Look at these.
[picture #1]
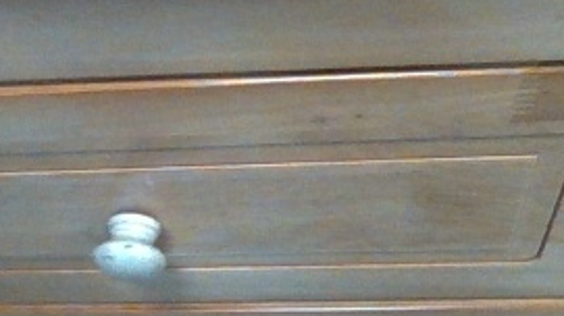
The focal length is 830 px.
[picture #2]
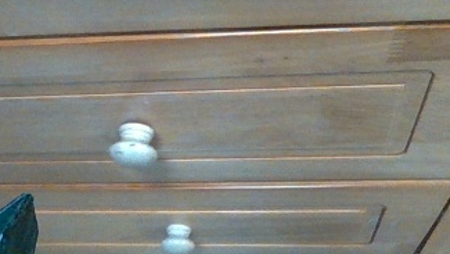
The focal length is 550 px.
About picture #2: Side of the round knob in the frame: left.
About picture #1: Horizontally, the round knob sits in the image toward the left.
